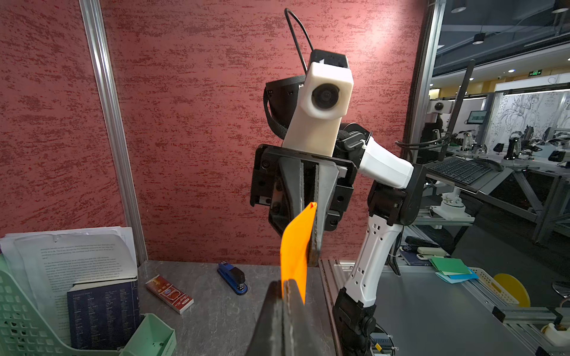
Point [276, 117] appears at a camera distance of 25.0 cm.
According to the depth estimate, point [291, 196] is 15.7 cm from the camera.
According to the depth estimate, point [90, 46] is 60.2 cm from the camera.
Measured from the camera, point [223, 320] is 58.8 cm away.
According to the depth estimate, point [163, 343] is 52.0 cm from the camera.
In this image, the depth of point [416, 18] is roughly 61.4 cm.
